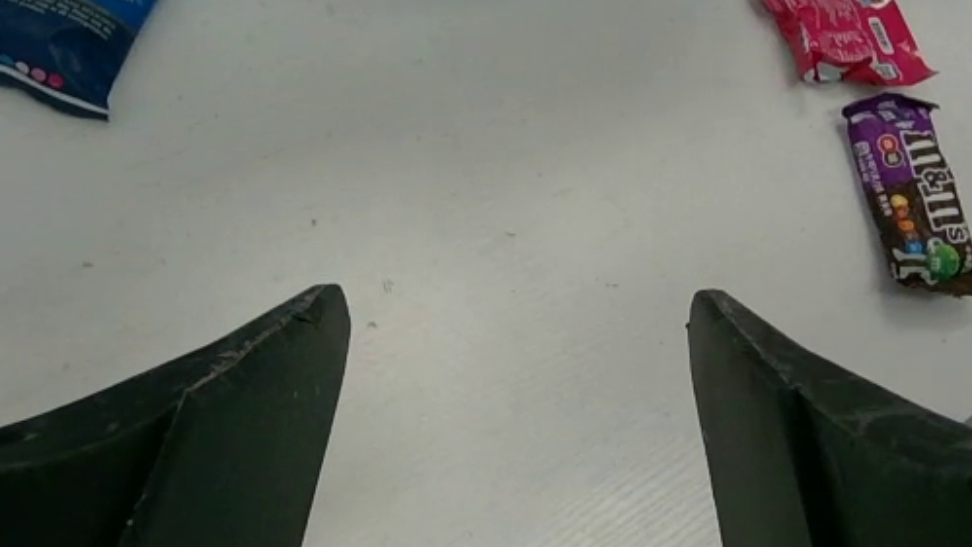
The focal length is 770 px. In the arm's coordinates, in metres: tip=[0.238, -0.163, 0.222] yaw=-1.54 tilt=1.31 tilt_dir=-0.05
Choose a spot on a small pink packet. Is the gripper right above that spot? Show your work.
Small pink packet: at (850, 36)
Spot straight below the gripper: (391, 441)
Gap right in the image ≈ 0.254 m
Gap up in the image ≈ 0.249 m
Image right, in the arm's axes = (cos(yaw), sin(yaw)) = (cos(-1.54), sin(-1.54)) = (0.031, -1.000)
Image up, in the arm's axes = (-sin(yaw), cos(yaw)) = (1.000, 0.031)
Move = gap right × image right + gap up × image up = 0.254 × (0.031, -1.000) + 0.249 × (1.000, 0.031) = (0.257, -0.246) m
Goal = tip + move = (0.238, -0.163) + (0.257, -0.246) = (0.495, -0.409) m
Length of the move = √(0.257² + (-0.246)²) = 0.356 m
Lined up (within 0.02 m)? 0.356 ≥ 0.02, so no
